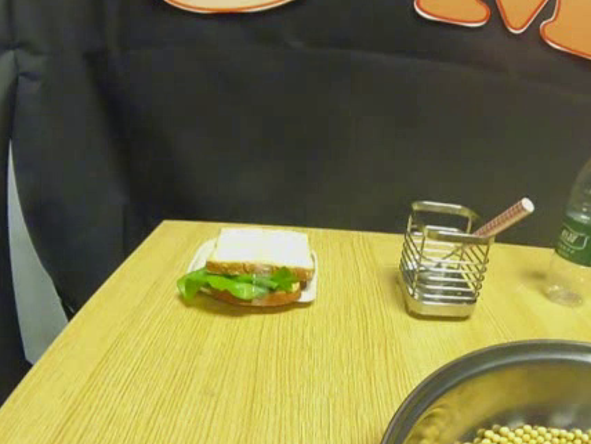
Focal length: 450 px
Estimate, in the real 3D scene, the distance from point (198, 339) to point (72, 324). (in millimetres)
Close to 125 mm.

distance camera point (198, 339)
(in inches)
I'd say 14.4 in.

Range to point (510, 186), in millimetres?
Maybe 689 mm.

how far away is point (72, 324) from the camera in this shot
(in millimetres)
Roughly 365 mm from the viewpoint.

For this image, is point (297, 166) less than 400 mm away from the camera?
no

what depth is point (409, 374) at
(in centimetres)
33.5 cm or so.

